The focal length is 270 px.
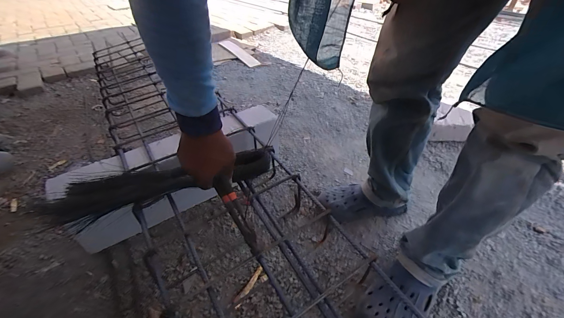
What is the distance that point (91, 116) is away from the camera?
1.258m

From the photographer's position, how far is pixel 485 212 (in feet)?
1.402

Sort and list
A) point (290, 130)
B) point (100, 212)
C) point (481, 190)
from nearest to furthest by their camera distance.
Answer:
point (481, 190), point (100, 212), point (290, 130)

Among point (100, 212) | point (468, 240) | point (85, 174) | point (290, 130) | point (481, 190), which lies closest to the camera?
point (481, 190)

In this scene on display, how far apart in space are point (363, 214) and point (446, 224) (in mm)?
297

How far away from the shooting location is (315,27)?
0.756ft

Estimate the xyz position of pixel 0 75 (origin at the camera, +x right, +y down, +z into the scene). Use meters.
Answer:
(-1.531, -0.455, 1.476)

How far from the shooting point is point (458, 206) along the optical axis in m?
0.437

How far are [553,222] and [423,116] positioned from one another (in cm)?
55.5

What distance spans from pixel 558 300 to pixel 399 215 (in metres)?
0.349

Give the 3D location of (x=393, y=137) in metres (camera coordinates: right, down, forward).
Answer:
(0.247, -0.046, 0.599)

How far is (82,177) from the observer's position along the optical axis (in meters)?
0.598

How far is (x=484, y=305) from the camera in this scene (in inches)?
22.86

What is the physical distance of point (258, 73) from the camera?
1.567 m

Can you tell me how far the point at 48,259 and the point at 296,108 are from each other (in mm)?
986

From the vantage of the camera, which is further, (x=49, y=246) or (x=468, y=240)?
(x=49, y=246)

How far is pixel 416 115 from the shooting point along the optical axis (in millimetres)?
538

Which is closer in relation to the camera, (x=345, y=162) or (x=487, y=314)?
(x=487, y=314)

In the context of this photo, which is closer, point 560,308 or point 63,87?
point 560,308

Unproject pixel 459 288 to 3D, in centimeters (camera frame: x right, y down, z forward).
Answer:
(39.6, 28.8, 60.5)

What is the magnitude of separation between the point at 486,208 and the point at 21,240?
1.082m

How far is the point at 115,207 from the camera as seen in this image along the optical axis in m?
0.558

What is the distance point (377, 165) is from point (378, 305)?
0.301 meters
